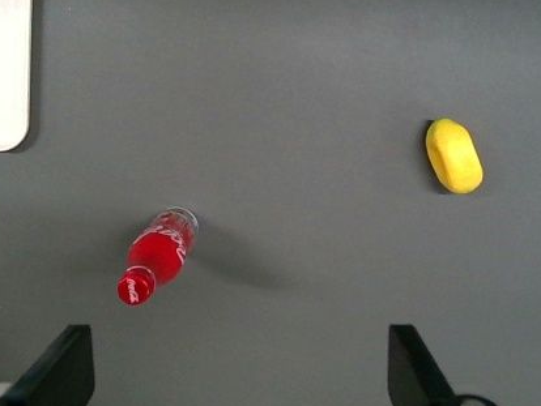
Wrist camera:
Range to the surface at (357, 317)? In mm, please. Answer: 630
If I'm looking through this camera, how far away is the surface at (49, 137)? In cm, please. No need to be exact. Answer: 58
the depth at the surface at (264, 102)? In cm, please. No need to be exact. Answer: 57
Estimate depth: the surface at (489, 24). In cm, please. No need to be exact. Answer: 55
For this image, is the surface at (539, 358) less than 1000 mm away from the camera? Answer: Yes.
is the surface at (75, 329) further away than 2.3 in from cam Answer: Yes.
